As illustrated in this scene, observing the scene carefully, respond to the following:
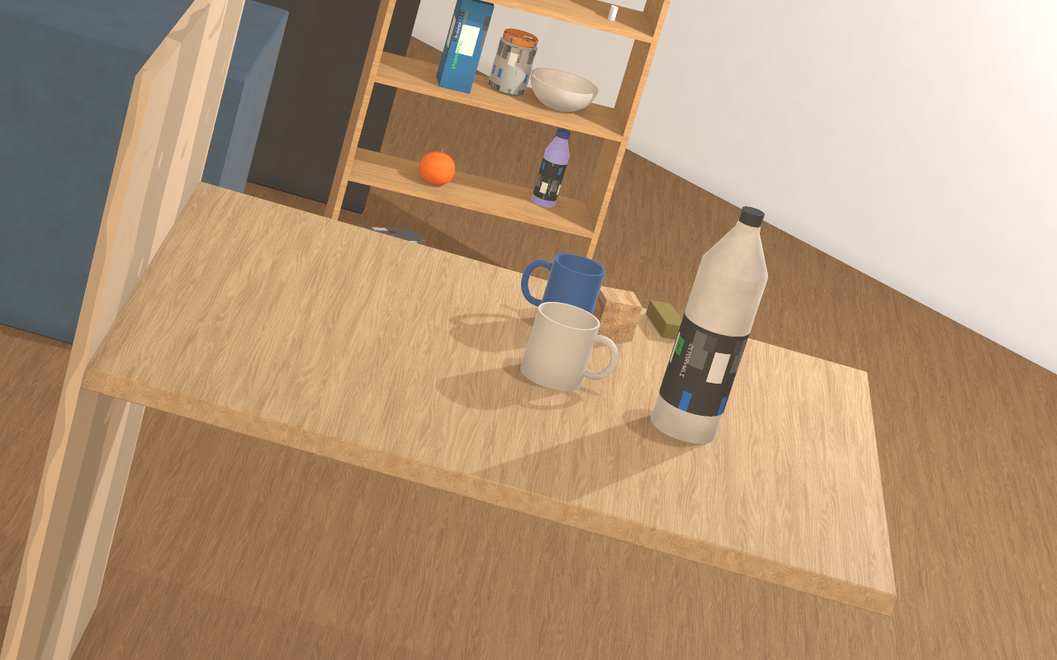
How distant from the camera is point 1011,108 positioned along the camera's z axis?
6.433m

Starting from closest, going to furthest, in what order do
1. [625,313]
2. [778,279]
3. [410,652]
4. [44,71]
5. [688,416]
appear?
[688,416] < [625,313] < [410,652] < [44,71] < [778,279]

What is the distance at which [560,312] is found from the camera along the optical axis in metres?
3.594

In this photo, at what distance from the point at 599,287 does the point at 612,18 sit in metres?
1.960

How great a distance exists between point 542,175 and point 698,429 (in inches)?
91.35

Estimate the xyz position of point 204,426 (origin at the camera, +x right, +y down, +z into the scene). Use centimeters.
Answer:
(-58.3, 17.3, 487.7)

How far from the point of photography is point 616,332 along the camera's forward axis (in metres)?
3.778

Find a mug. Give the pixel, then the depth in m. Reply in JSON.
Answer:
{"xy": [567, 281], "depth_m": 3.701}

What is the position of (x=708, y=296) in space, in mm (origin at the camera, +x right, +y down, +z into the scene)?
(228, -42, 3443)

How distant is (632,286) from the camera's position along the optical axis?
6.186 metres

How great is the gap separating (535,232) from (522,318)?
260.7 cm

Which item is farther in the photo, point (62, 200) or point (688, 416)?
point (62, 200)

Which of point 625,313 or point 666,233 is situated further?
point 666,233

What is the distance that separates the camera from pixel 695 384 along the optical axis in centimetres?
347.8

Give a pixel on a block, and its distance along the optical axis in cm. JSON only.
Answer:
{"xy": [664, 318], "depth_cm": 384.2}

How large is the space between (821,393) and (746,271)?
43.0 cm

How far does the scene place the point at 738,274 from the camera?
3425mm

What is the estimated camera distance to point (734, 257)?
342.8 centimetres

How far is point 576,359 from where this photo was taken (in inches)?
139.31
